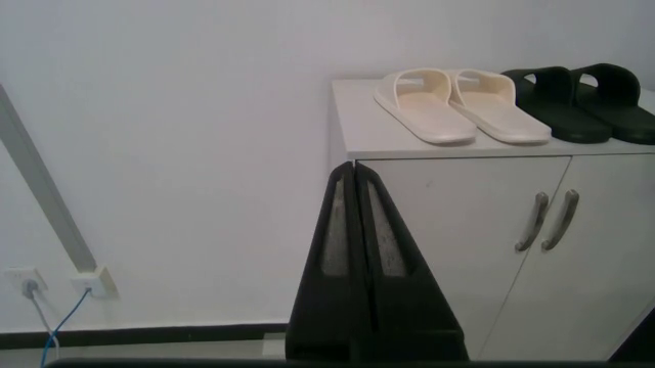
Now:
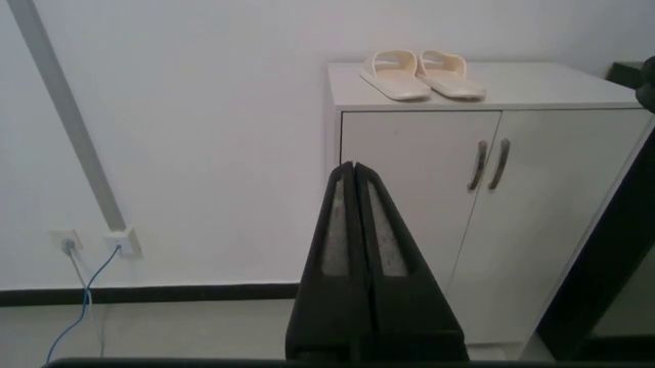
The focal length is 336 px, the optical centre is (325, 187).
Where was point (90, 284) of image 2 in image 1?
[59, 327]
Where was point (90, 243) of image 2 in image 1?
[56, 284]
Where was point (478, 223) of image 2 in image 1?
[524, 286]
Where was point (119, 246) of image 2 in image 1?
[89, 289]
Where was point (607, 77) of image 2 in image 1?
out of view
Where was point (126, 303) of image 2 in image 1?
[102, 346]
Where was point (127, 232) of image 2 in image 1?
[98, 272]
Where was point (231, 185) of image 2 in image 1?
[218, 220]
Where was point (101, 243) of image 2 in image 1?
[68, 286]
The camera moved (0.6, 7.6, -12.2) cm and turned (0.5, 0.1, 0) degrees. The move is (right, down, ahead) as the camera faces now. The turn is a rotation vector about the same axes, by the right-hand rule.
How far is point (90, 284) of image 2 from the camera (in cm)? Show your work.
Match in image 1: (59, 327)
Lens distortion: small
With the camera's turn undone = (59, 327) rotated by (-0.5, -0.1, 0) degrees = (57, 331)
Disparity in y = 331 − 284 = 47 px
Pixels from centre = 331 − 187 = 144 px
Depth = (focal length × move down − pixels from centre × move ahead) / disparity = (336 × 7.6 − 144 × (-12.2)) / 47 = (2553.6 − (-1756.8)) / 47 = 4310.4 / 47 = 91.7 cm
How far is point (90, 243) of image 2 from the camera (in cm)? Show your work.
Match in image 1: (56, 284)
Lens distortion: small
With the camera's turn undone = (56, 284) rotated by (-0.5, -0.1, 0) degrees = (54, 287)
Disparity in y = 287 − 243 = 44 px
Pixels from centre = 287 − 187 = 100 px
Depth = (focal length × move down − pixels from centre × move ahead) / disparity = (336 × 7.6 − 100 × (-12.2)) / 44 = (2553.6 − (-1220)) / 44 = 3773.6 / 44 = 85.8 cm
